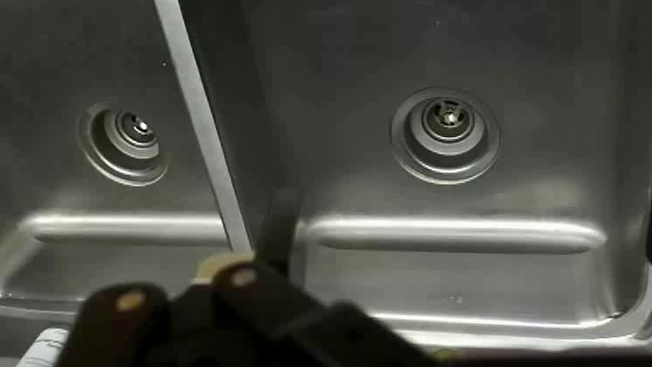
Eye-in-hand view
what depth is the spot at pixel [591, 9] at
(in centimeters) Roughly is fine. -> 54cm
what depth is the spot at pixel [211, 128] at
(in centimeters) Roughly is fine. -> 56cm
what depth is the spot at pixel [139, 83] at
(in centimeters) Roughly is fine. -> 72cm
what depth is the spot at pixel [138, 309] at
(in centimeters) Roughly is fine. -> 11cm
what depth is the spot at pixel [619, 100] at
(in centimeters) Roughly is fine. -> 57cm
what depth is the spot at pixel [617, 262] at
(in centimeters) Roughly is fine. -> 61cm
